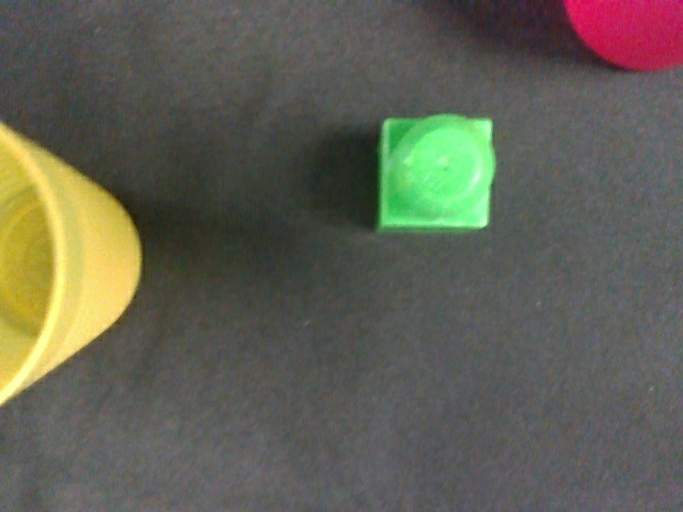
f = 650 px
**Out of pixel (647, 348) and pixel (108, 298), which is closer in?**
pixel (108, 298)

**How far away from the viewer does pixel (432, 334) sit, in centimetres? Digits only.**
22.4

**What's the range from the camera to pixel (536, 342), in centimetres? Digits only.**
22.4

**Please report the distance between the lens and pixel (501, 258). Use centimetres. Digits only.**
22.4

**What depth does the camera see pixel (485, 69) at, in centimetres? Digits only.**
22.4

**Can you tell how far pixel (566, 79) is from the camera, in centimetres? Digits only.**
22.3

